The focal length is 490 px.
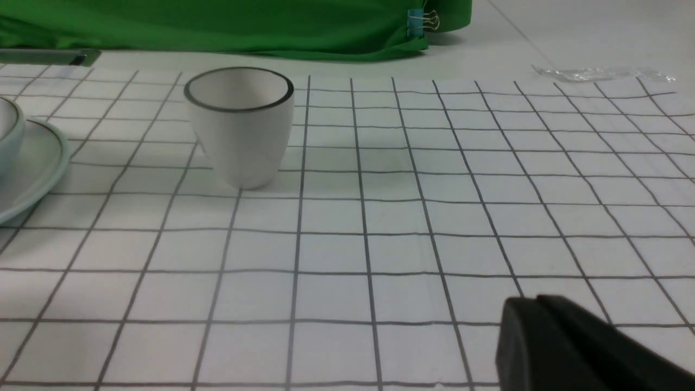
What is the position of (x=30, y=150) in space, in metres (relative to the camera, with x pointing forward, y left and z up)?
(0.393, 0.260, 0.043)

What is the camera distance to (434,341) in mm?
290

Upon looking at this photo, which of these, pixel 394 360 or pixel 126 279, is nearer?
pixel 394 360

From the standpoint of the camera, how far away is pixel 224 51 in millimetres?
609

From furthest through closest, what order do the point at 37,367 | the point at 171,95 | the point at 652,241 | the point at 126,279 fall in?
the point at 171,95 → the point at 652,241 → the point at 126,279 → the point at 37,367

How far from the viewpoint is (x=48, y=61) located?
55.7cm

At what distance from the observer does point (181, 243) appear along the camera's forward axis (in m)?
0.341

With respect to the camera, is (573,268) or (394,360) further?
(573,268)

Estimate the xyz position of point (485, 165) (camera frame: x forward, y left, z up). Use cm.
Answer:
(44.1, -11.4, 3.5)

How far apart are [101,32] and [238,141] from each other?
0.360m

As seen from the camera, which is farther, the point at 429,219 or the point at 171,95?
the point at 171,95

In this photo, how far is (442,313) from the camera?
0.307 m

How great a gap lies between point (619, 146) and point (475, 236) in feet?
0.708

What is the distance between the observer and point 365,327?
0.968 ft

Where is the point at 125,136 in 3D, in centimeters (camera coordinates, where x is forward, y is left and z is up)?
(44.5, 20.9, 6.2)

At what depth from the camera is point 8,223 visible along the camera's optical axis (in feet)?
1.139

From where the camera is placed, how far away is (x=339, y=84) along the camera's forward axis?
0.554m

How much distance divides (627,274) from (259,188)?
0.911 ft

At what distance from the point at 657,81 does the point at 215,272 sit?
0.573 meters

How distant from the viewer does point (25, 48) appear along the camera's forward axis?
22.95 inches

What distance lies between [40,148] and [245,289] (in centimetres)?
22.1

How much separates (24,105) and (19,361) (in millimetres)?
314

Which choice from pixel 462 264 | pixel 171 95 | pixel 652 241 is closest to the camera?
pixel 462 264
